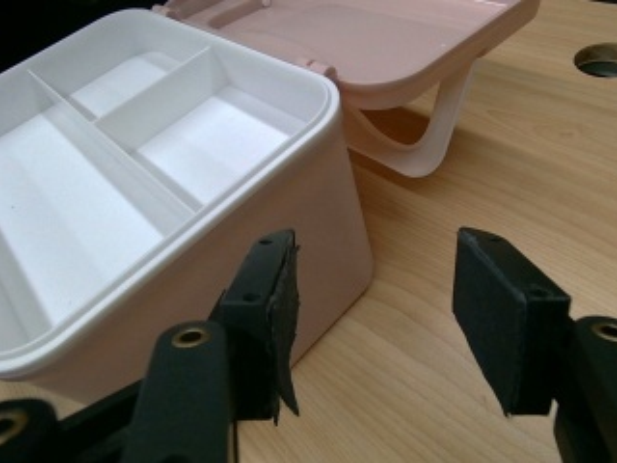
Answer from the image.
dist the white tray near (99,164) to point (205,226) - 11.6 cm
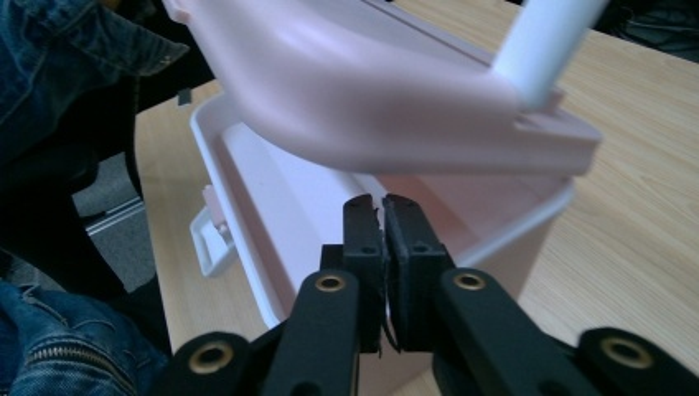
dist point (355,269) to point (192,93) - 55.8 cm
